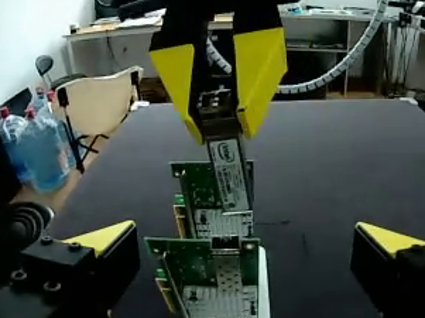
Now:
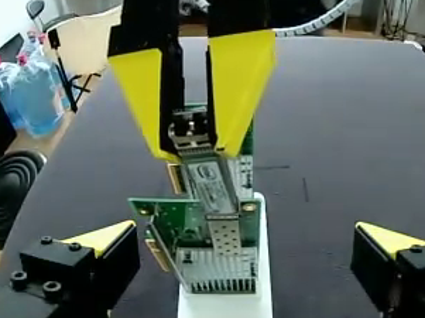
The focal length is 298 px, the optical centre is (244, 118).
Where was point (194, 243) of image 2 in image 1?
[199, 282]
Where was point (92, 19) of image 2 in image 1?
[100, 80]
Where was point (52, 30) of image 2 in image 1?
[61, 88]
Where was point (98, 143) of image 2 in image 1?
[108, 196]
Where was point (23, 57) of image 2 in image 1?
[31, 112]
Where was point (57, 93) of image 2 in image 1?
[63, 151]
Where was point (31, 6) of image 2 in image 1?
[40, 62]
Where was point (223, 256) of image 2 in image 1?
[226, 292]
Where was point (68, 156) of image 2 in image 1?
[79, 206]
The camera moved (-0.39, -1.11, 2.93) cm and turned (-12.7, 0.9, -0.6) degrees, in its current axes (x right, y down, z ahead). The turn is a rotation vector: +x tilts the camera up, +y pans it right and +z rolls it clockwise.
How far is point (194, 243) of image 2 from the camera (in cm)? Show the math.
In image 1: (199, 282)
Lens distortion: too large to triangulate
Depth by eye: about 16.0 cm
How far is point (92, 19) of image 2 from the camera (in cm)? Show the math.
In image 1: (100, 80)
Lens distortion: too large to triangulate
Depth by eye: about 115.1 cm
